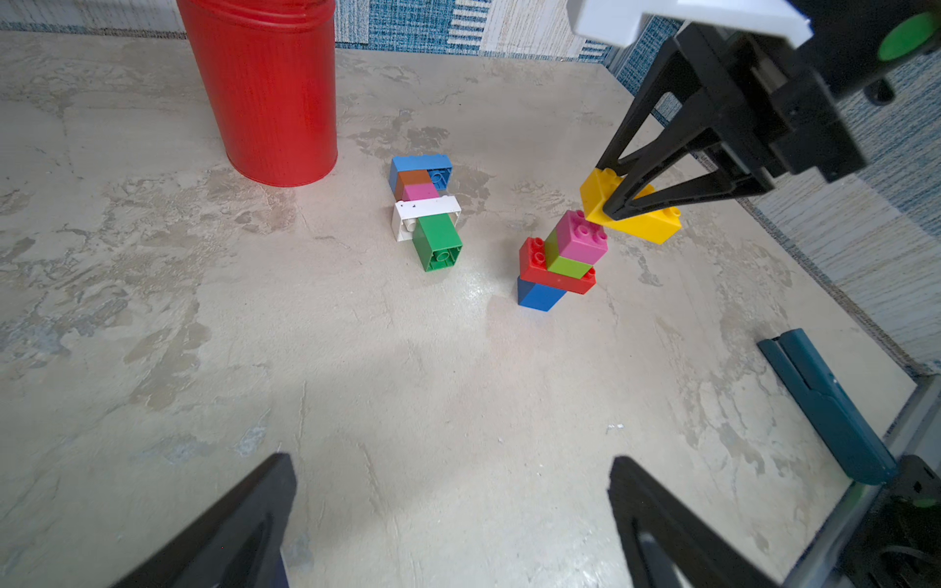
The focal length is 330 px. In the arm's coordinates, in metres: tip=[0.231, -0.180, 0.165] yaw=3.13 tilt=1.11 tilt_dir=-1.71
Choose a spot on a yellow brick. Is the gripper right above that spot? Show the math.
Yellow brick: at (643, 226)
Going straight down, the gripper lands at: (394, 507)
Error right in the image ≈ 0.147 m
Error up in the image ≈ 0.157 m
Image right, in the arm's axes = (cos(yaw), sin(yaw)) = (cos(3.13), sin(3.13)) = (-1.000, 0.012)
Image up, in the arm's axes = (-sin(yaw), cos(yaw)) = (-0.012, -1.000)
Move = error right × image right + error up × image up = 0.147 × (-1.000, 0.012) + 0.157 × (-0.012, -1.000) = (-0.149, -0.155) m
New position = tip + move = (0.231, -0.180) + (-0.149, -0.155) = (0.082, -0.335) m
Distance to move = √((-0.149)² + (-0.155)²) = 0.215 m
Lined up (within 0.02 m)? 0.215 ≥ 0.02, so no
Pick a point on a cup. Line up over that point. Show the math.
Cup: at (265, 91)
Going straight down, the gripper lands at: (394, 507)
Error right in the image ≈ -0.138 m
Error up in the image ≈ 0.248 m
Image right, in the arm's axes = (cos(yaw), sin(yaw)) = (cos(3.13), sin(3.13)) = (-1.000, 0.012)
Image up, in the arm's axes = (-sin(yaw), cos(yaw)) = (-0.012, -1.000)
Move = error right × image right + error up × image up = -0.138 × (-1.000, 0.012) + 0.248 × (-0.012, -1.000) = (0.135, -0.250) m
New position = tip + move = (0.231, -0.180) + (0.135, -0.250) = (0.366, -0.430) m
Distance to move = √(0.135² + (-0.250)²) = 0.284 m
Already lined up (within 0.02 m)? 0.284 ≥ 0.02, so no
